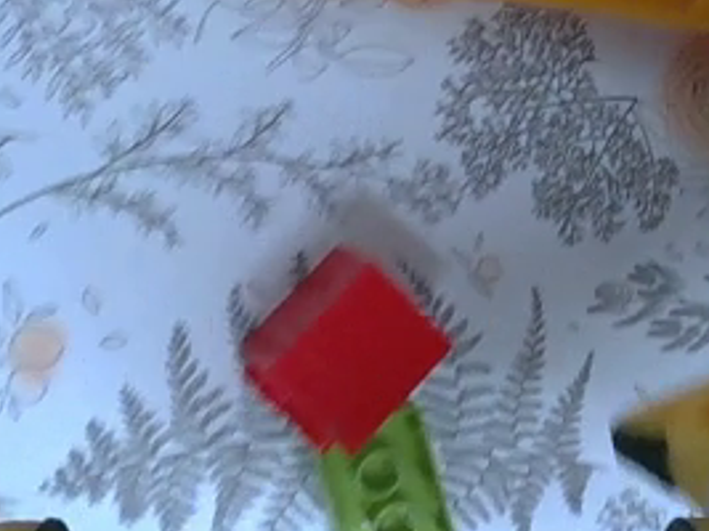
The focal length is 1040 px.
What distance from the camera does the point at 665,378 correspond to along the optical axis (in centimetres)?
32.3

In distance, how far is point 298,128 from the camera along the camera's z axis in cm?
27.6

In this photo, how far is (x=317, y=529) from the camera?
0.294 metres

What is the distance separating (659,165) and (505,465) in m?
0.101

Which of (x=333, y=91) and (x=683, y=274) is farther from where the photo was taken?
(x=683, y=274)

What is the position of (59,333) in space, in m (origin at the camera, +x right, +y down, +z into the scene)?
(-0.075, 0.017, 0.265)

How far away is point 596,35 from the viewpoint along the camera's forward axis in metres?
0.299

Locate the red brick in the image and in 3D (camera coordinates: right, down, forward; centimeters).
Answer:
[346,343], at (-0.2, 1.9, 25.6)

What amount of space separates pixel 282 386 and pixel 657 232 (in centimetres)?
13.2

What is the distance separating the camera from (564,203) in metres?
0.303

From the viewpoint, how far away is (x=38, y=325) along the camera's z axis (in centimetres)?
26.3

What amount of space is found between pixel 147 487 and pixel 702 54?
204 mm

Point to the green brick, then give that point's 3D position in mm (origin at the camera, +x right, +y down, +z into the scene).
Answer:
(394, 521), at (11, 70, 292)

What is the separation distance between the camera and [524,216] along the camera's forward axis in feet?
0.984

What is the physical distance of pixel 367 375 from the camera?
25.8 cm

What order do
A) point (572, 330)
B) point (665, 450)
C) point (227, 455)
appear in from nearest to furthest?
point (665, 450) < point (227, 455) < point (572, 330)

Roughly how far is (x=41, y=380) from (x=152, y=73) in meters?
0.084

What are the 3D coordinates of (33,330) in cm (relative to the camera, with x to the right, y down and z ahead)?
(-8.1, 1.6, 26.3)

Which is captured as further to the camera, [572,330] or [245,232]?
[572,330]
